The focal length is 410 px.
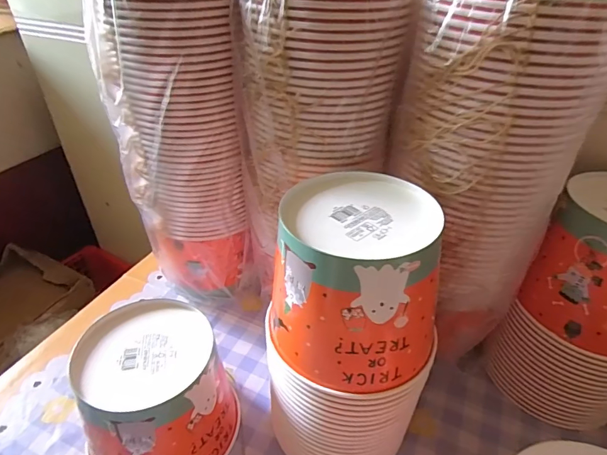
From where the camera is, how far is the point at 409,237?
31.1 cm

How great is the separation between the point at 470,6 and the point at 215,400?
0.409 meters

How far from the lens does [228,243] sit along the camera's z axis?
55.9cm

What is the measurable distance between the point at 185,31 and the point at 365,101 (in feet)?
0.661

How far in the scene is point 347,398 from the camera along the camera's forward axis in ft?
1.135

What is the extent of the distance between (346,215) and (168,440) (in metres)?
0.262

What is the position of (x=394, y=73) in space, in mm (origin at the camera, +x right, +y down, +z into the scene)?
(84, -144, 381)

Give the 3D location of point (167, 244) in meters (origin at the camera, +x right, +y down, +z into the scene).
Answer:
(-0.189, 0.024, 0.570)

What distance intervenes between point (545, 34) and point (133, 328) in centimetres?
44.5

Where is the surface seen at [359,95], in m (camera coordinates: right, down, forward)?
(0.050, -0.119, 0.368)

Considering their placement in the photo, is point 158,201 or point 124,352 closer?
point 124,352

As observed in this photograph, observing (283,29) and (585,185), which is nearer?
(283,29)

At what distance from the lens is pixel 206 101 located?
445mm

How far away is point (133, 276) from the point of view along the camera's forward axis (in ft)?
2.221

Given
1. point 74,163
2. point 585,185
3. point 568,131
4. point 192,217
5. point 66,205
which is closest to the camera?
point 568,131

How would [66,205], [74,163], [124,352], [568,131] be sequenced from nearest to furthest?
[568,131] → [124,352] → [74,163] → [66,205]

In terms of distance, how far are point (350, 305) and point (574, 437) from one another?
38.1cm

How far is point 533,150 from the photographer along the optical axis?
1.110 ft

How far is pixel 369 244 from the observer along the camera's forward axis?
12.22 inches

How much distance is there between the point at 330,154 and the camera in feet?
1.319

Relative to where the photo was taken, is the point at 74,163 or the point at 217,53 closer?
the point at 217,53

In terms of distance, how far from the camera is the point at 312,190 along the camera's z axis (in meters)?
0.372

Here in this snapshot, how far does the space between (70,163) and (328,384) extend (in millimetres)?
936
